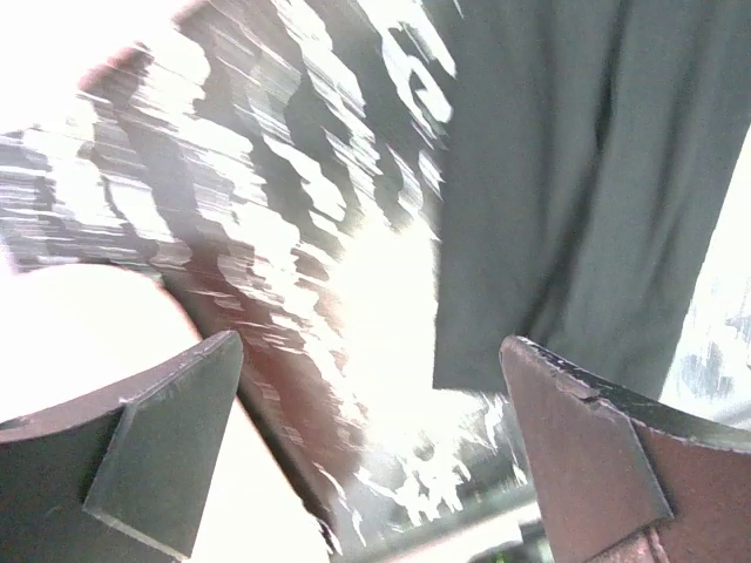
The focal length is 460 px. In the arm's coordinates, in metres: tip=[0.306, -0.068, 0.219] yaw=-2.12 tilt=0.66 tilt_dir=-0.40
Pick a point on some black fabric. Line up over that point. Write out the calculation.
Black fabric: pixel (599, 129)
Where the gripper would land: (406, 249)
Error right in the picture ≈ 0.140 m
Error up in the picture ≈ 0.093 m
Picture right, in the arm's axes = (cos(yaw), sin(yaw)) = (cos(-2.12), sin(-2.12)) = (-0.522, -0.853)
Picture up, in the arm's axes = (-sin(yaw), cos(yaw)) = (0.853, -0.522)
Move = error right × picture right + error up × picture up = 0.140 × (-0.522, -0.853) + 0.093 × (0.853, -0.522) = (0.006, -0.168) m
Goal = tip + move = (0.306, -0.068) + (0.006, -0.168) = (0.312, -0.236) m
Length of the move = √(0.006² + (-0.168)²) = 0.168 m
Lined up already (within 0.02 m)? 0.168 ≥ 0.02, so no
